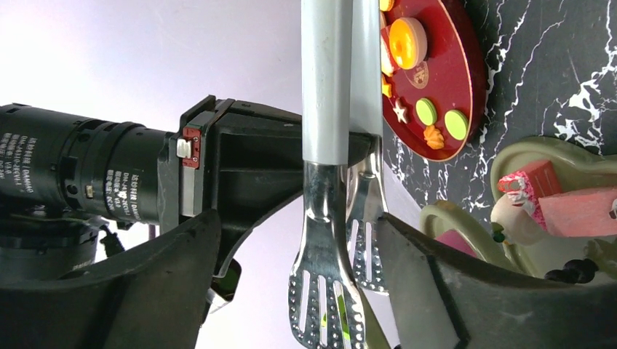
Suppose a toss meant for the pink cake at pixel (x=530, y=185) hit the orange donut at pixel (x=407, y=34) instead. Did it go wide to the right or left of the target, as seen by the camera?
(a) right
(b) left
b
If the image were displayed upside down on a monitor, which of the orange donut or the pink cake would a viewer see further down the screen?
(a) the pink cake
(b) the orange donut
b
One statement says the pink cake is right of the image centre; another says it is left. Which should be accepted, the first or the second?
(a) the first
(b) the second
a
